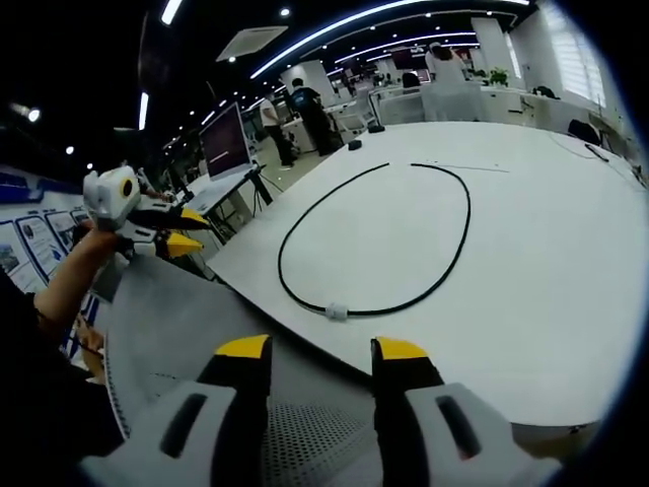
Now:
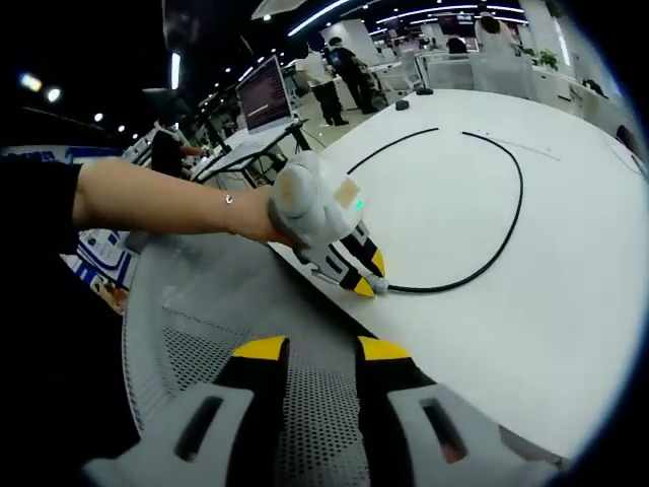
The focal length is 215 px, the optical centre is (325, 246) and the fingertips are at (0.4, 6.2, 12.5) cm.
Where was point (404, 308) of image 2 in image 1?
[365, 331]
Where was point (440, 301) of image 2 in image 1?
[400, 319]
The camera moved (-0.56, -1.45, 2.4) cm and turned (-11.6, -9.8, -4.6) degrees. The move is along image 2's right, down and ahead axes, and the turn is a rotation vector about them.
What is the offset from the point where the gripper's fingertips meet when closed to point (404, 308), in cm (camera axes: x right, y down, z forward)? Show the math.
Same point in image 1: (365, 331)
Lens distortion: small
Corrected for the turn = (365, 331) rotated by (11.6, 9.8, 4.6) degrees = (396, 291)
Parallax in y = 291 - 308 = -17 px
Pixels from centre = 291 - 246 = 45 px
Depth = (focal length × move down - pixels from centre × move ahead) / parallax = (215 × (-1.45) - 45 × 2.4) / (-17) = (-311.75 - 108) / (-17) = -419.75 / (-17) = 24.7 cm
Right of the camera ≈ 9.8 cm
Down from the camera ≈ 7.8 cm
Offset = (right, down, depth) - fingertips = (9.8, 7.8, 24.7) - (0.4, 6.2, 12.5) = (9.4, 1.6, 12.2) cm
If I closed now, would that point be between the fingertips? no
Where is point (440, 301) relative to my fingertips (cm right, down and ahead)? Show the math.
Same point in image 1: (400, 319)
Lens distortion: large, but it mostly cancels out here
Corrected for the turn = (400, 319) rotated by (11.6, 9.8, 4.6) degrees = (434, 284)
Parallax in y = 284 - 301 = -17 px
Pixels from centre = 284 - 246 = 38 px
Depth = (focal length × move down - pixels from centre × move ahead) / parallax = (215 × (-1.45) - 38 × 2.4) / (-17) = (-311.75 - 91.2) / (-17) = -402.95 / (-17) = 23.7 cm
Right of the camera ≈ 14.6 cm
Down from the camera ≈ 7.0 cm
Offset = (right, down, depth) - fingertips = (14.6, 7.0, 23.7) - (0.4, 6.2, 12.5) = (14.2, 0.8, 11.2) cm
If I closed now, would that point be between the fingertips? no
